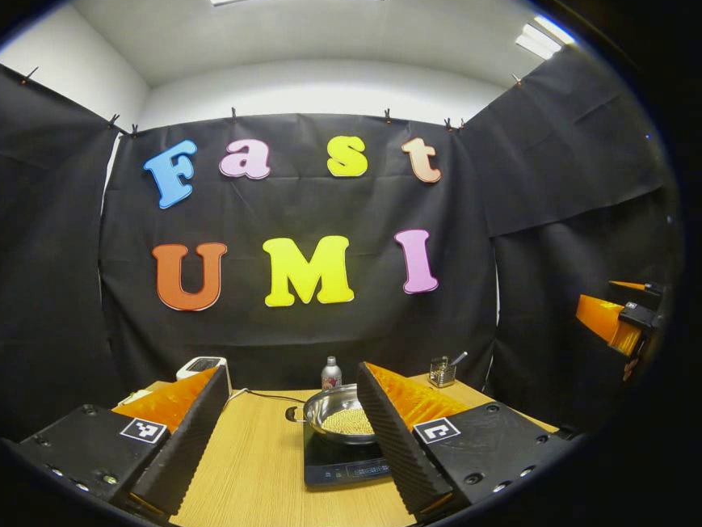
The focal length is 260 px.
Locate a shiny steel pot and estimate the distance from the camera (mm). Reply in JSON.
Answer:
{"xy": [342, 417], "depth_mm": 483}

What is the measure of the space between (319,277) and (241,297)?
0.322 metres

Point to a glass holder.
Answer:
(442, 373)

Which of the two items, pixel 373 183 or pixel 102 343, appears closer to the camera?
pixel 102 343

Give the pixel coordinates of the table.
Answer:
(260, 463)

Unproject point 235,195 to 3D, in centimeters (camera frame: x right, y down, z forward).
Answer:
(-48.1, -33.3, 98.1)

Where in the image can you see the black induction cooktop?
(342, 467)

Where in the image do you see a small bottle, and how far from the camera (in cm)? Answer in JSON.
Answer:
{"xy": [331, 373], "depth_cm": 70.0}

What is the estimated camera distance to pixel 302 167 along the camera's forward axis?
3.616 feet

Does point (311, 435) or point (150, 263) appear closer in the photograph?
point (311, 435)

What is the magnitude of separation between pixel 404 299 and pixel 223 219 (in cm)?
85.1

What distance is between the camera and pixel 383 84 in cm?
167.8

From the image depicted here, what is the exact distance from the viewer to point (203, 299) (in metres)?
0.869

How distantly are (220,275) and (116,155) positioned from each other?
931 millimetres

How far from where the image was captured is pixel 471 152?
1338 millimetres

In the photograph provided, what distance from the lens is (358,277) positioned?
1078 millimetres

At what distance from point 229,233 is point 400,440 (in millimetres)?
1032

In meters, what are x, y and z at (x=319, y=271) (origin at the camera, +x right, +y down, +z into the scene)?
(-0.126, 0.035, 1.035)

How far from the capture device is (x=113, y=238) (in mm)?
741

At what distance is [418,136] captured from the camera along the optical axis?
1.326 metres

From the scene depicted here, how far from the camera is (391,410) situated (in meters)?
0.103

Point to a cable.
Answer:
(270,396)

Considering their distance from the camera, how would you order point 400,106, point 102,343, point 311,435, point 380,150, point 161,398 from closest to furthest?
point 161,398, point 311,435, point 102,343, point 380,150, point 400,106
